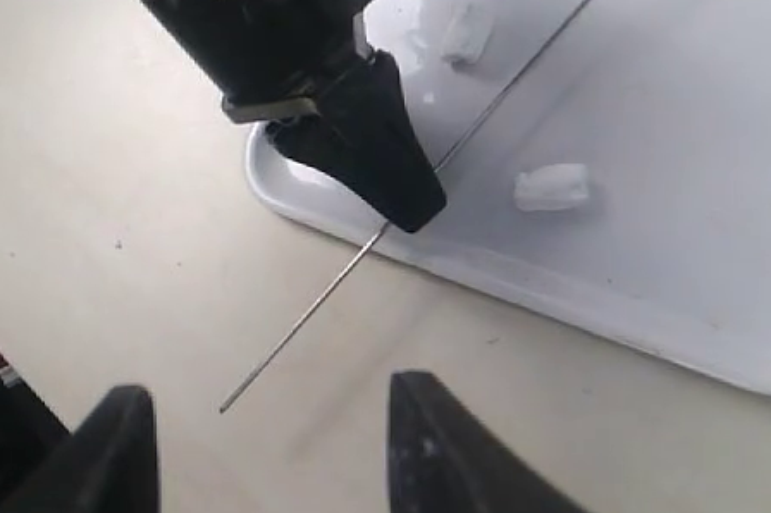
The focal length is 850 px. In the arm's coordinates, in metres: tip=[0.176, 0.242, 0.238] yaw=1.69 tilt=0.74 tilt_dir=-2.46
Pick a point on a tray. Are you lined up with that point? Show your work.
Tray: at (697, 179)
Spot straight below the gripper: (526, 448)
Gap right in the picture ≈ 0.072 m
Gap up in the picture ≈ 0.104 m
Picture right, in the arm's axes = (cos(yaw), sin(yaw)) = (cos(1.69), sin(1.69)) = (-0.119, 0.993)
Picture up, in the arm's axes = (-sin(yaw), cos(yaw)) = (-0.993, -0.119)
Move = gap right · picture right + gap up · picture up = 0.072 · (-0.119, 0.993) + 0.104 · (-0.993, -0.119) = (-0.112, 0.059) m
Goal = tip + move = (0.176, 0.242) + (-0.112, 0.059) = (0.064, 0.301) m
Length of the move = √((-0.112)² + 0.059²) = 0.127 m
Lined up (within 0.02 m)? 0.127 ≥ 0.02, so no
